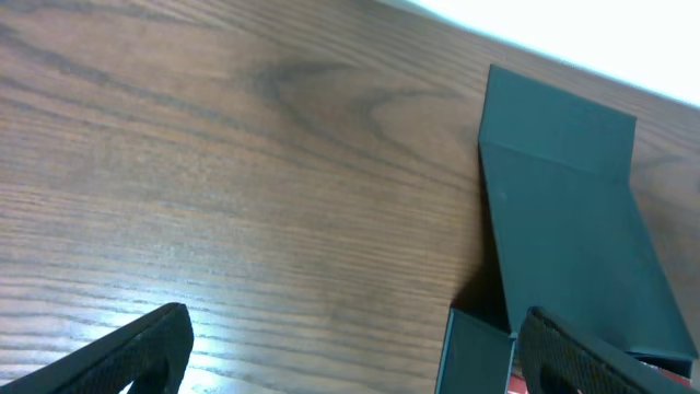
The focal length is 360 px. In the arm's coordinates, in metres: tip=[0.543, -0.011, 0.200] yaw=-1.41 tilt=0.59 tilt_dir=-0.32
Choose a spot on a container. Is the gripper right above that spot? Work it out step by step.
Container: at (478, 352)
Spot straight below the gripper: (276, 252)
Offset right in the image ≈ 0.160 m
Offset up in the image ≈ -0.081 m
Image right, in the arm's axes = (cos(yaw), sin(yaw)) = (cos(-1.41), sin(-1.41)) = (0.160, -0.987)
Image up, in the arm's axes = (-sin(yaw), cos(yaw)) = (0.987, 0.160)
Move = offset right * image right + offset up * image up = 0.160 * (0.160, -0.987) + (-0.081) * (0.987, 0.160) = (-0.054, -0.171) m
Target = tip + move = (0.543, -0.011) + (-0.054, -0.171) = (0.489, -0.182) m
Distance to move = sqrt((-0.054)^2 + (-0.171)^2) = 0.179 m
Lined up (within 0.02 m)? 0.179 >= 0.02, so no
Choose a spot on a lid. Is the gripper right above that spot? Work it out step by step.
Lid: at (569, 220)
Spot straight below the gripper: (276, 252)
Offset right in the image ≈ 0.271 m
Offset up in the image ≈ 0.028 m
Image right, in the arm's axes = (cos(yaw), sin(yaw)) = (cos(-1.41), sin(-1.41)) = (0.160, -0.987)
Image up, in the arm's axes = (-sin(yaw), cos(yaw)) = (0.987, 0.160)
Move = offset right * image right + offset up * image up = 0.271 * (0.160, -0.987) + 0.028 * (0.987, 0.160) = (0.071, -0.263) m
Target = tip + move = (0.543, -0.011) + (0.071, -0.263) = (0.614, -0.274) m
Distance to move = sqrt(0.071^2 + (-0.263)^2) = 0.272 m
Lined up (within 0.02 m)? 0.272 >= 0.02, so no
